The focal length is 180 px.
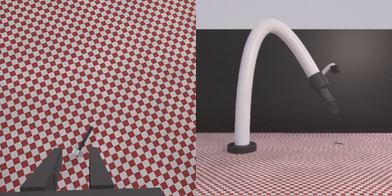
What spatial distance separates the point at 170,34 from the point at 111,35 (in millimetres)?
94

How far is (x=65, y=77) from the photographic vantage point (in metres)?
0.26

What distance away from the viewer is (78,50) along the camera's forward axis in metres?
0.27

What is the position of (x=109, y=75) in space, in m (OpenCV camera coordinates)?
(0.017, -0.033, 0.264)

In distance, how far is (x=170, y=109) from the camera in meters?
0.25

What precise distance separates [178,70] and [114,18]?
0.13 meters

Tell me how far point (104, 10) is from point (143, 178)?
0.26 metres

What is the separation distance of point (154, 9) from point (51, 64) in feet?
0.63

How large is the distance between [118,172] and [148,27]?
22.3cm

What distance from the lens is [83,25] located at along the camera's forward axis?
28.5 centimetres

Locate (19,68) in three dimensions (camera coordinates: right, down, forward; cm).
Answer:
(-11.3, -4.3, 26.2)

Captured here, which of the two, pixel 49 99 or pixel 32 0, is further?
pixel 32 0

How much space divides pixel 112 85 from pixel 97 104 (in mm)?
37

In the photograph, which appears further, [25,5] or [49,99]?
[25,5]

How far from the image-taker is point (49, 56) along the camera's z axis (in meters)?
0.27

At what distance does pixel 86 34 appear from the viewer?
0.920 feet

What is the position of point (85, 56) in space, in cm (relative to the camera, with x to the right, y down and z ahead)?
(-1.9, -6.2, 27.0)

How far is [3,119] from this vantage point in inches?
9.51

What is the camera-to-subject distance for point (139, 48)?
0.28 metres

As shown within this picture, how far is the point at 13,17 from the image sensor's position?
284 millimetres

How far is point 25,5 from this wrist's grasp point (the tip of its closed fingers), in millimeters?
266

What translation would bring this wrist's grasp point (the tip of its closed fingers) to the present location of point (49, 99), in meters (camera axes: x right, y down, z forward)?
(-0.051, -0.038, 0.118)
